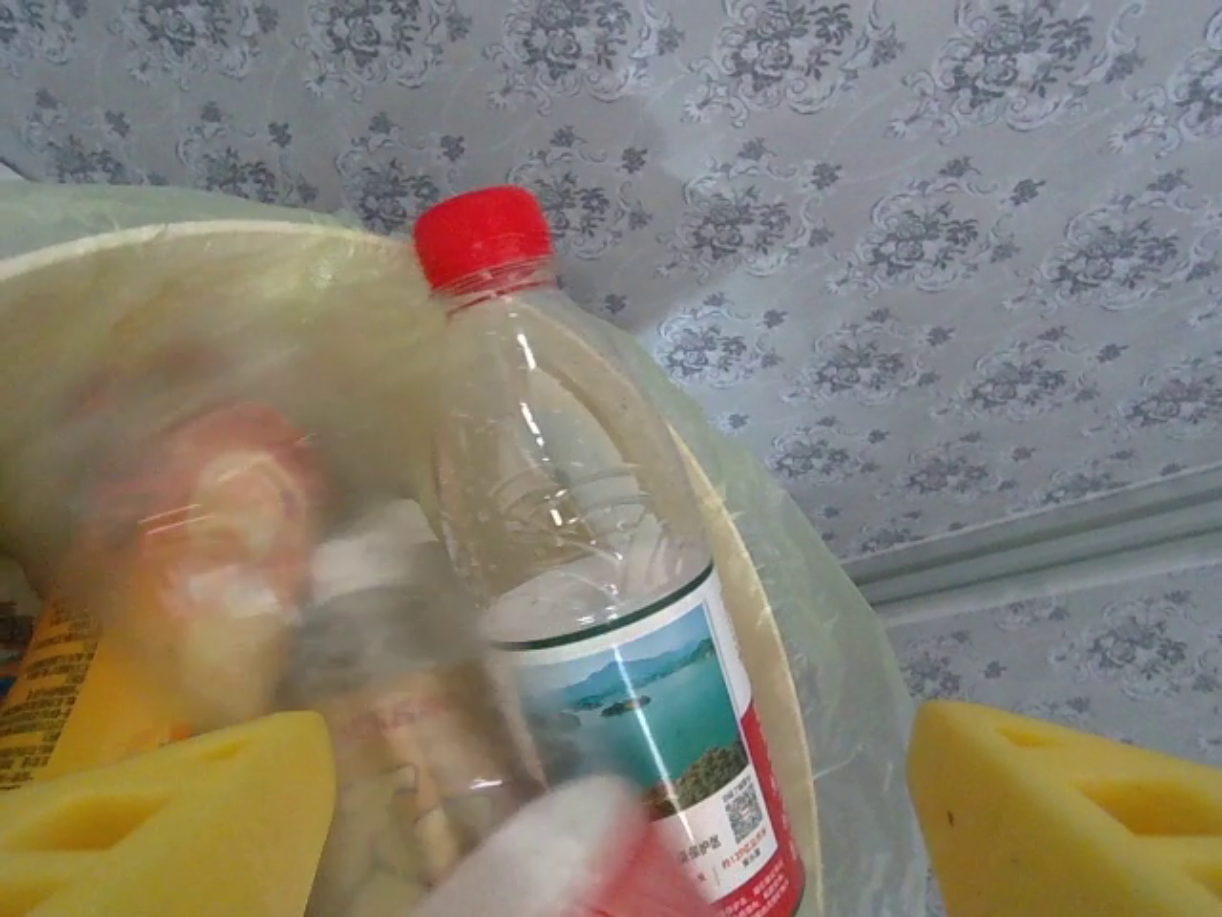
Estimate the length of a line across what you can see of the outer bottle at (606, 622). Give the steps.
Real size ≈ 16.5 cm
Edge pixels: (458, 197), (696, 881)
Apparent size = √((696 − 458)² + (881 − 197)²) = 724 px
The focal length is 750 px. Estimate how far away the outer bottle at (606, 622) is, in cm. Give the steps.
Depth = focal length × real size / apparent size = 750 × 16.5 / 724 = 17.1 cm
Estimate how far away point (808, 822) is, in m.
0.234
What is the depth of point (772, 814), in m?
0.184
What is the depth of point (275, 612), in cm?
19.0
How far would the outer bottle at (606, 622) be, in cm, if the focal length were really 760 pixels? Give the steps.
Depth = focal length × real size / apparent size = 760 × 16.5 / 724 = 17.3 cm
